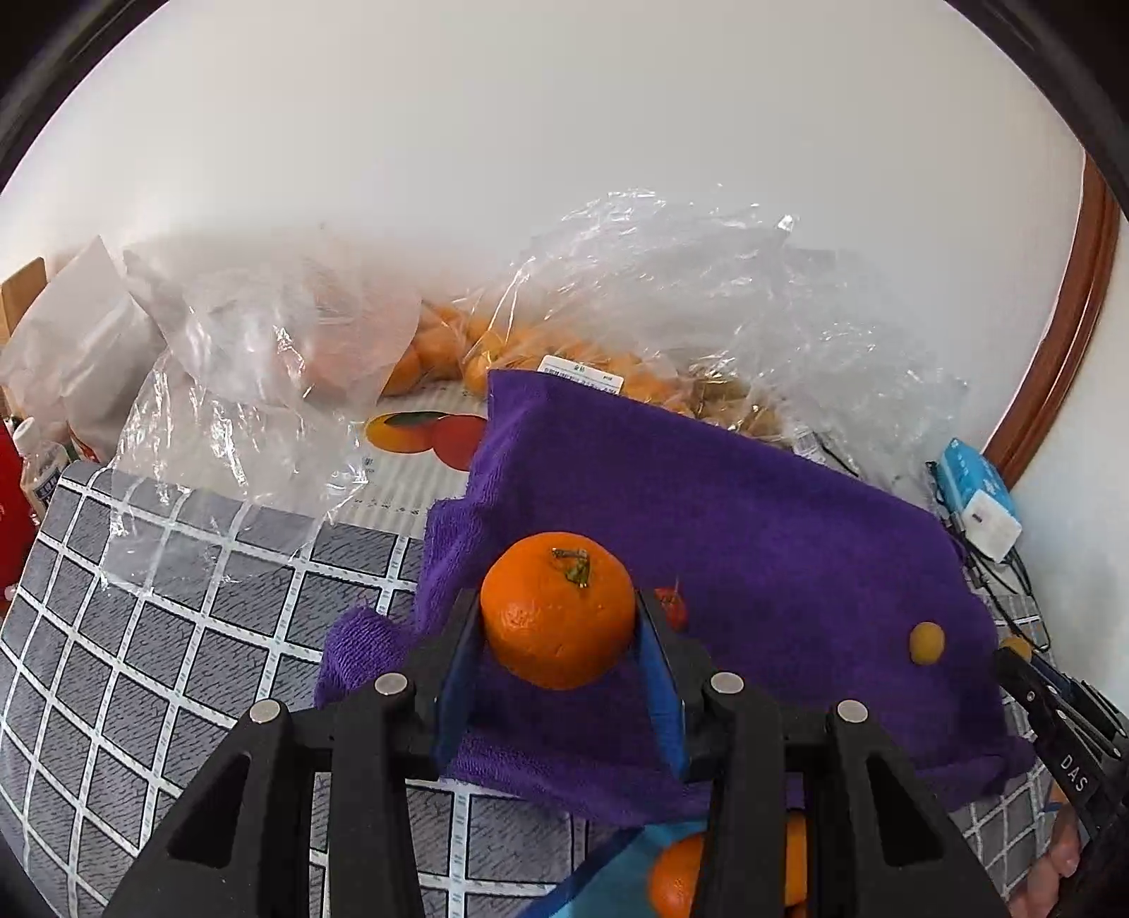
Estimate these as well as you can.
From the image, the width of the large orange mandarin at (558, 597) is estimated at 3.9 cm.
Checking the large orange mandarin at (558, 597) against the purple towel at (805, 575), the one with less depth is the large orange mandarin.
